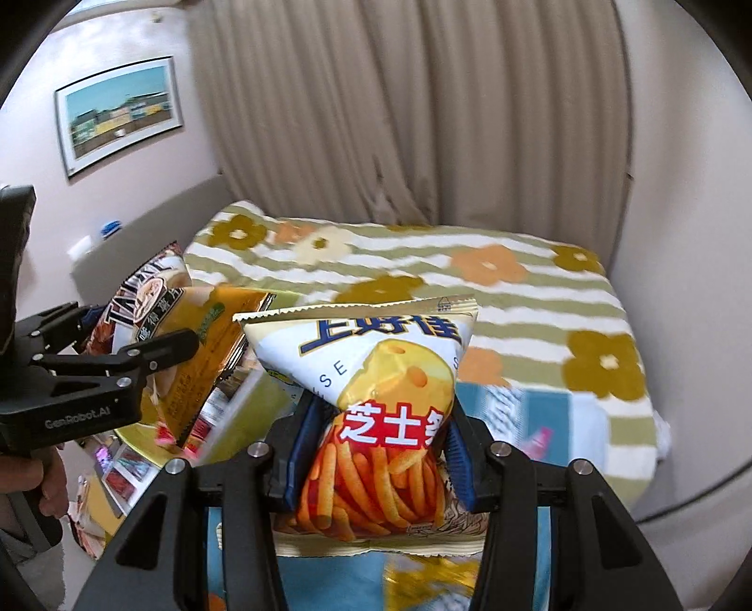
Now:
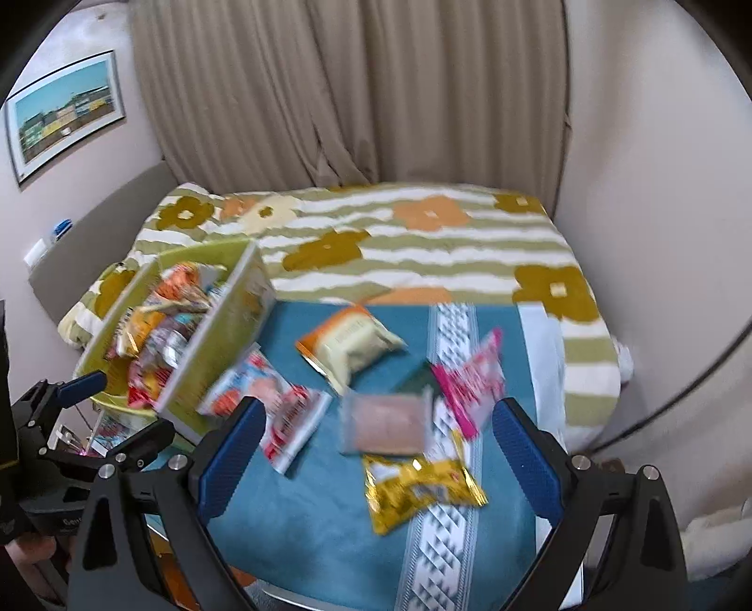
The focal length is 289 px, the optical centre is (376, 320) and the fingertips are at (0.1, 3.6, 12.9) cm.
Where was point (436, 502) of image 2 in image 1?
[449, 593]
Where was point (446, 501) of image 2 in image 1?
[460, 593]
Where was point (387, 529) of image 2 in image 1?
[397, 610]
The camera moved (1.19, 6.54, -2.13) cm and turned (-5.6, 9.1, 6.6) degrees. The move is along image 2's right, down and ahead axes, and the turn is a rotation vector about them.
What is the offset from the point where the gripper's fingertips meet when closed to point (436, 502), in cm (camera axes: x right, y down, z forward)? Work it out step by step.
Match in image 1: (449, 593)
Lens distortion: too large to triangulate
Depth by eye ≈ 24.5 cm
Right of the camera ≈ 6.1 cm
Down from the camera ≈ 18.3 cm
From the fingertips = (right, down, depth) − fingertips = (6.1, 18.3, 24.5) − (0.1, 3.6, 12.9) = (6.0, 14.7, 11.6) cm
Between the fingers? no
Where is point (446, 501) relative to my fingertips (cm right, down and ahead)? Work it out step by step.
Match in image 1: (460, 593)
Lens distortion: too large to triangulate
Depth by eye ≈ 24.0 cm
Right of the camera ≈ 7.0 cm
Down from the camera ≈ 17.9 cm
From the fingertips = (right, down, depth) − fingertips = (7.0, 17.9, 24.0) − (0.1, 3.6, 12.9) = (6.9, 14.3, 11.1) cm
Between the fingers? no
